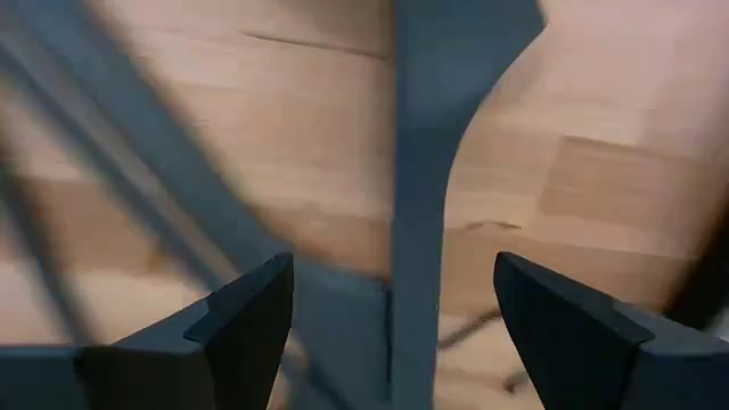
[INFO] more remote of pixel (x=368, y=90) and pixel (x=105, y=319): pixel (x=105, y=319)
[INFO] more remote of pixel (x=706, y=64) and pixel (x=485, y=314): pixel (x=485, y=314)
[INFO] distance camera to pixel (x=386, y=267) (millimetres): 164
[INFO] depth reading for pixel (x=317, y=208) (millimetres): 154
[INFO] dist pixel (x=368, y=90) to pixel (x=485, y=314) (millimetres): 116
[INFO] depth of pixel (x=114, y=56) (millimetres): 131
